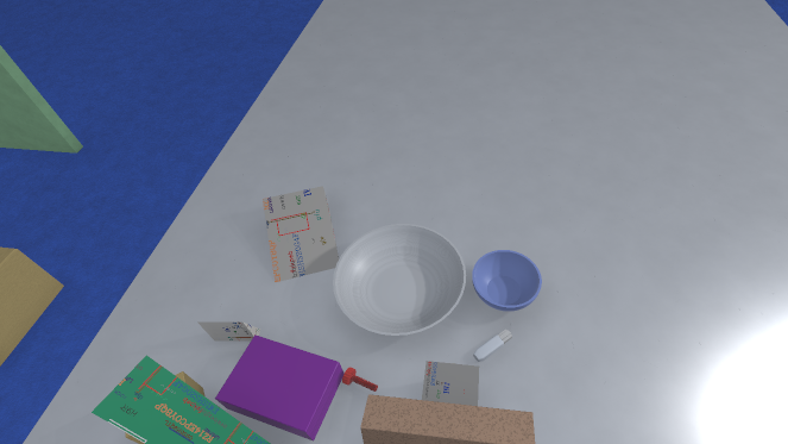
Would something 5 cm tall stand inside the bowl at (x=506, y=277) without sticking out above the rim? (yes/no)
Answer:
no
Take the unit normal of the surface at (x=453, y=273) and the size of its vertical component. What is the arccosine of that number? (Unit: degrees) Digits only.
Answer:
49
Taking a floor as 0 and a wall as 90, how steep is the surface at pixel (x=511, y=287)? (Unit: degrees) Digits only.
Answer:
1
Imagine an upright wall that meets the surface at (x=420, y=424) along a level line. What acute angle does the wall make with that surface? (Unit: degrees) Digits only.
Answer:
78
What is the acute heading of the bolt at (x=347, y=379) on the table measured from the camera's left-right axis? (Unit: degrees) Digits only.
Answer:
27
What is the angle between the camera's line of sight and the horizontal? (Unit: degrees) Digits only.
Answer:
49
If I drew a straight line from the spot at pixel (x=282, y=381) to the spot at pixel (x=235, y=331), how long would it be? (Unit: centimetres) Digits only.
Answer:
10
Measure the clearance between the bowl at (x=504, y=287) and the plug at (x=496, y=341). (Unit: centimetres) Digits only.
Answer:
2
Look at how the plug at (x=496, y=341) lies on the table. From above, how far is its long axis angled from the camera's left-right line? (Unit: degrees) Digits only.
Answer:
33
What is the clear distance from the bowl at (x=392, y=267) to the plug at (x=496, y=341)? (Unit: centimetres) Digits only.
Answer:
5
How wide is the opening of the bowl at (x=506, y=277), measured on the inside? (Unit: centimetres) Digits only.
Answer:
8
